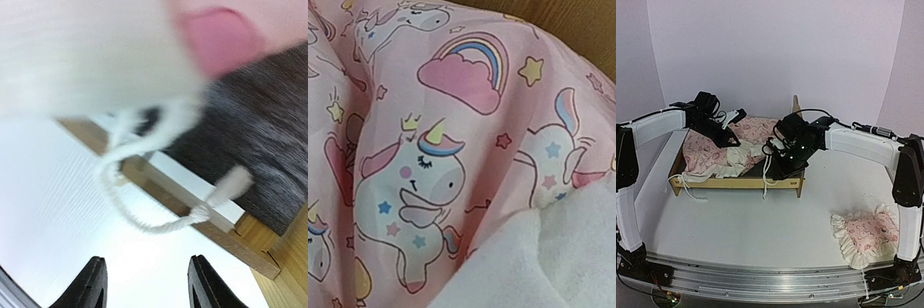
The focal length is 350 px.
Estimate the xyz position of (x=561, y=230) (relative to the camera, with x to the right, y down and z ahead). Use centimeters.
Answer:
(3.2, 2.3, 10.5)

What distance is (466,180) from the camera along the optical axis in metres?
0.118

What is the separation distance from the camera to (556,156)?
11.3 centimetres

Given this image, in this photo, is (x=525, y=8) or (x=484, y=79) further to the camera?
(x=525, y=8)

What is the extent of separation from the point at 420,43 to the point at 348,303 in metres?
0.108

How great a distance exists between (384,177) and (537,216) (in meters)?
0.054

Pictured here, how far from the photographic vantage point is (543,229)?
0.106m

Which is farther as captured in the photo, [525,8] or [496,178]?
[525,8]

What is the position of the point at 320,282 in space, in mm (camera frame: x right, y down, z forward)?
(-52, 48, 115)

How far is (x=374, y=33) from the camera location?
0.156 m

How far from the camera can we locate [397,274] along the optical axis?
116 mm

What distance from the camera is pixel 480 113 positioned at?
122 millimetres

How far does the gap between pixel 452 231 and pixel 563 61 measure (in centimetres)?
7.4

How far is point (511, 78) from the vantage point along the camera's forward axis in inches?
4.93

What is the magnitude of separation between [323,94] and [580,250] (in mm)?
122

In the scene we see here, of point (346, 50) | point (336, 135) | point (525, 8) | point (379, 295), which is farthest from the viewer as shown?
point (525, 8)

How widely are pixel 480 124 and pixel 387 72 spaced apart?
44mm

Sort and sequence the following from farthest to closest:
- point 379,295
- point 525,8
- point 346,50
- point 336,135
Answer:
point 525,8, point 346,50, point 336,135, point 379,295

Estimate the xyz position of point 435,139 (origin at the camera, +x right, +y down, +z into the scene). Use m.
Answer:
(-0.009, -0.005, 0.119)

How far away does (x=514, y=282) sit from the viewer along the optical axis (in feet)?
0.303

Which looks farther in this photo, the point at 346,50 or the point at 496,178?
the point at 346,50

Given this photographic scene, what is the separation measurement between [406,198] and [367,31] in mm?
94

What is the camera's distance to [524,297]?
90 millimetres
